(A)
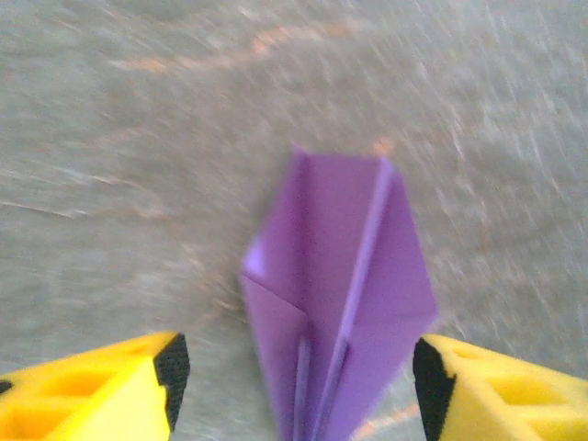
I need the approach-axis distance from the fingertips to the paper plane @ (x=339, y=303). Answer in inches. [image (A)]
Looks like 3.5 inches.
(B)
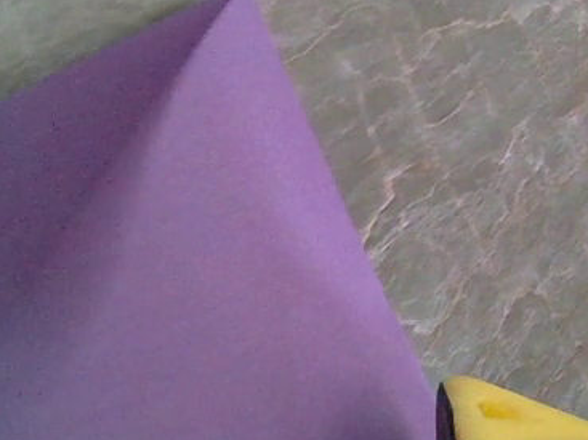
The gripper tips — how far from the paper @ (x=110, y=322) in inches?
The paper @ (x=110, y=322) is 1.6 inches away.
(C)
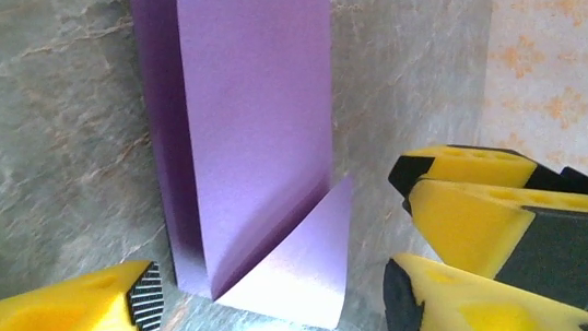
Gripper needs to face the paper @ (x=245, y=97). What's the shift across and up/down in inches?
Just 0.3 inches left and 0.9 inches up.
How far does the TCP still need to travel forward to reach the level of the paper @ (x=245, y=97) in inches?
That'd be 1.8 inches.
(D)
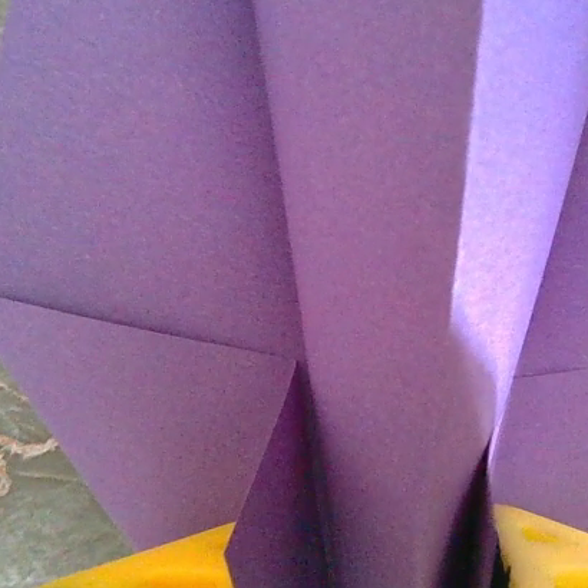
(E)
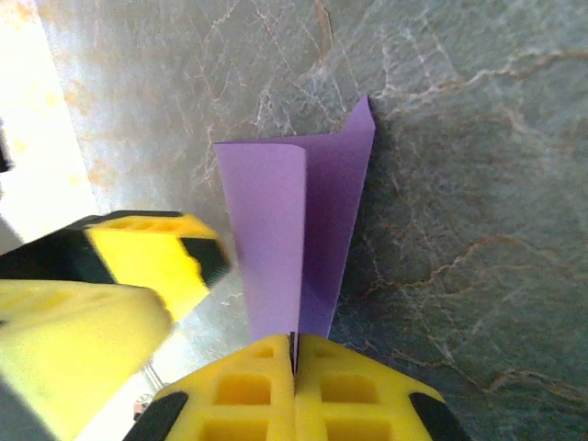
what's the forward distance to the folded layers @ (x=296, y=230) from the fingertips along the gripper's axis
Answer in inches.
I'd say 0.9 inches.
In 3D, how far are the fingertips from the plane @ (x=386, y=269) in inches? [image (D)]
approx 1.9 inches
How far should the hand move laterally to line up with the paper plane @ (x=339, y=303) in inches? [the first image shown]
It comes to 1.0 inches right.
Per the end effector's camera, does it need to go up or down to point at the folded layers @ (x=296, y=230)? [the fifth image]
Up, toward the folded layers @ (x=296, y=230).
